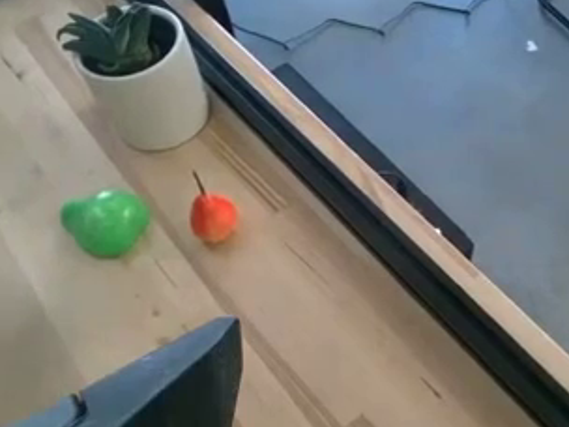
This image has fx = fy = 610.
**Question:** closer one? the point at (x=204, y=92) / the small white plant pot at (x=148, y=73)
Use a full sentence.
**Answer:** Of the two, the point at (x=204, y=92) and the small white plant pot at (x=148, y=73), the one nearest the camera is the small white plant pot at (x=148, y=73).

**Question:** At what distance from the camera does the green fruit at (x=107, y=223) appear? Use a full sentence.
**Answer:** In this image, the depth of the green fruit at (x=107, y=223) is roughly 0.424 m.

**Question:** The point at (x=204, y=92) from the green fruit at (x=107, y=223), distance? Use a full sentence.
**Answer:** The segment joining the point at (x=204, y=92) and the green fruit at (x=107, y=223) has a length of 0.130 m.

